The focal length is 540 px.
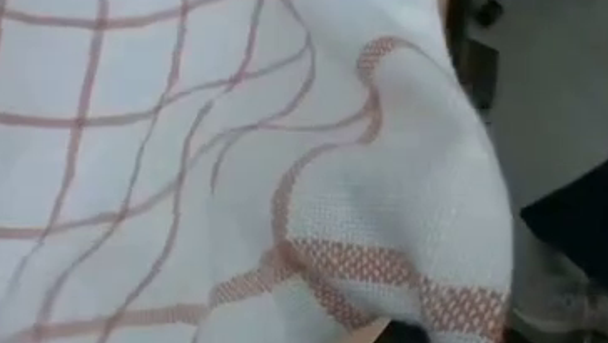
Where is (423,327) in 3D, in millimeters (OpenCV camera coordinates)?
(19, 25, 84)

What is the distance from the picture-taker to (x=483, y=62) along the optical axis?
14.46 inches

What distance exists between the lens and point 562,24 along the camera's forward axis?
1.39 meters

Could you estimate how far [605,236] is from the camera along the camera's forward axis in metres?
0.63

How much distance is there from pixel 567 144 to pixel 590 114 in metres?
0.12

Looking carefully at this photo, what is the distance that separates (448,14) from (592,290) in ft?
1.89

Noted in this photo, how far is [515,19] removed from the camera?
4.459 ft

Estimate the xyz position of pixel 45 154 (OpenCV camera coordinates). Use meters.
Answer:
(-0.140, -0.008, 0.318)

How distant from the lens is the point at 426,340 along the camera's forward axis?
0.259 feet

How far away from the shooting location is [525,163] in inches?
47.29

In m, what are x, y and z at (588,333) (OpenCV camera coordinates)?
(0.492, 0.278, 0.859)

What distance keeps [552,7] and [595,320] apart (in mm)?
911

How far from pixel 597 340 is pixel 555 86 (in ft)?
2.24

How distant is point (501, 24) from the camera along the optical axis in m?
1.34

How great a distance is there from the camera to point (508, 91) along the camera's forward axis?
4.164ft

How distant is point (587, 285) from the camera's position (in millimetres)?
798
